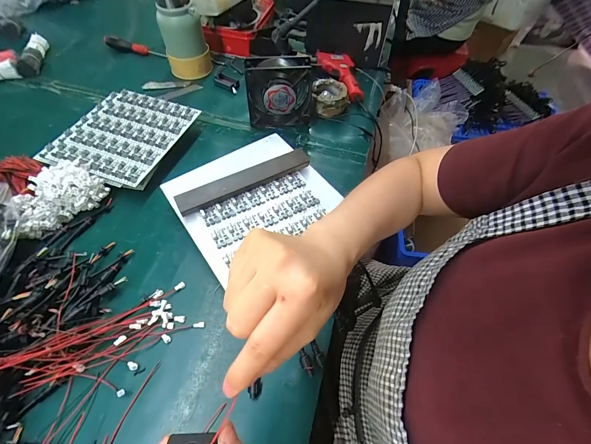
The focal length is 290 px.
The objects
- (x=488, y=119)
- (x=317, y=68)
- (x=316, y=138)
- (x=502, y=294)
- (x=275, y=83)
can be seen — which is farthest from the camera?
(x=488, y=119)

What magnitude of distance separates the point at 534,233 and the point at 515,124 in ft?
3.906

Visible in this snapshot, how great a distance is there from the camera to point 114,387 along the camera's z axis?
1.069ft

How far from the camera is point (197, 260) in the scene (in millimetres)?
420

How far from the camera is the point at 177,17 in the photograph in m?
0.562

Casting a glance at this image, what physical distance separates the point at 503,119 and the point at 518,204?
111.6 cm

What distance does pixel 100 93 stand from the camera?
0.610 meters

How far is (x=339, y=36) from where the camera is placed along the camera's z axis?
2.154 ft

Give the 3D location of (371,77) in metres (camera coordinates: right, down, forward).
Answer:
(0.182, -0.349, 0.697)

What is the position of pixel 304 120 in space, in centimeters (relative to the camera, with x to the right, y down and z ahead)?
(1.9, -20.5, 58.7)

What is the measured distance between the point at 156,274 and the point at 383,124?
28.49 inches

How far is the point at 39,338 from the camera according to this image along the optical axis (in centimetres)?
32.2

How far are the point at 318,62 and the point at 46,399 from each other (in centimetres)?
73.8

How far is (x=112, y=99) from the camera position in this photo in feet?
1.828

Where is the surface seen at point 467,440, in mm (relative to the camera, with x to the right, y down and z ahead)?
(102, 130, 172)

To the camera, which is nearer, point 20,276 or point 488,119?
point 20,276

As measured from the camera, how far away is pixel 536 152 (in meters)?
0.241

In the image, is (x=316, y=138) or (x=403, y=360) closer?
(x=403, y=360)

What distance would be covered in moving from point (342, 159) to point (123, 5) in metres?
0.887

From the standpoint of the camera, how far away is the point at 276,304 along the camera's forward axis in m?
0.162

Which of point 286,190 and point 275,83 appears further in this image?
point 275,83

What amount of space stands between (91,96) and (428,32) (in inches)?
50.31

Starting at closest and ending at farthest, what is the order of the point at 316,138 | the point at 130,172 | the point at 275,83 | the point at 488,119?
the point at 130,172
the point at 275,83
the point at 316,138
the point at 488,119
